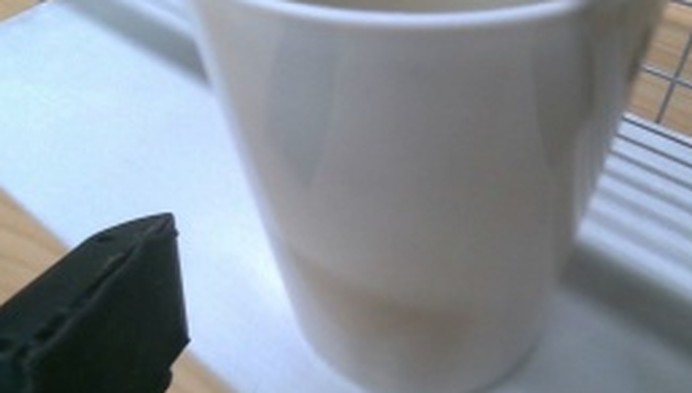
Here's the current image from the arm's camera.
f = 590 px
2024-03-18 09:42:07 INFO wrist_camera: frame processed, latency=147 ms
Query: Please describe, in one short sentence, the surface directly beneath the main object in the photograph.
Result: The object stands on a smooth, pale, silvery-white surface.
Query: How far back from the lens is the white cup located at [421, 122] in mm? Leave out the unit.
Result: 67
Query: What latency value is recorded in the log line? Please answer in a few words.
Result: 147 ms
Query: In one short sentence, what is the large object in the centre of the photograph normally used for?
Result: It is normally used for holding beverages to drink.
Query: Please determine how far apart point [655, 87] and the white cup located at [421, 122] are. Measure in mm. Leave out the unit.
Result: 202
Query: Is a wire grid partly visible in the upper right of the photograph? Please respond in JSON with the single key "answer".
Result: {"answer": "yes"}
